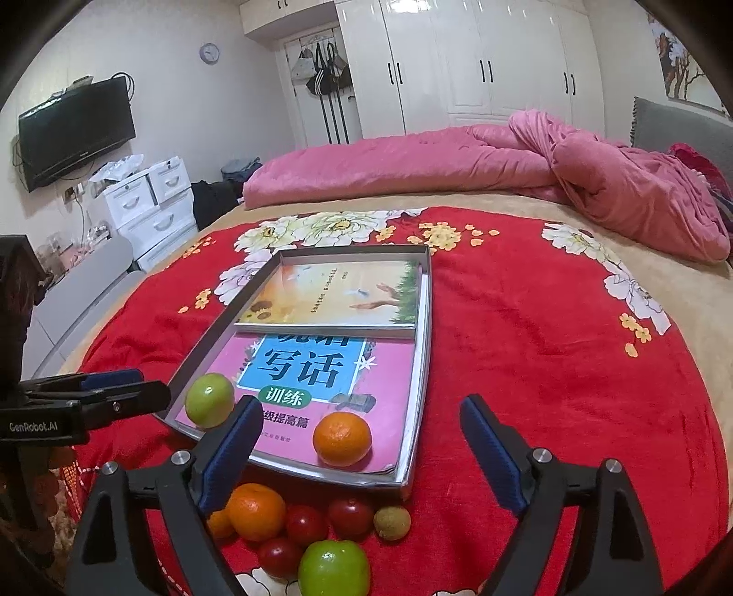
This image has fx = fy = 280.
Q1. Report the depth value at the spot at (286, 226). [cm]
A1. 52.8

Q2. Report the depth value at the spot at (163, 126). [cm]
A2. 124.5

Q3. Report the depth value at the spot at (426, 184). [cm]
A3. 62.9

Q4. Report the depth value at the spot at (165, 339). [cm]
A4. 32.5

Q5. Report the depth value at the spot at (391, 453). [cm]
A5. 17.9

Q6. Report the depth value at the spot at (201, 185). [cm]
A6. 137.3

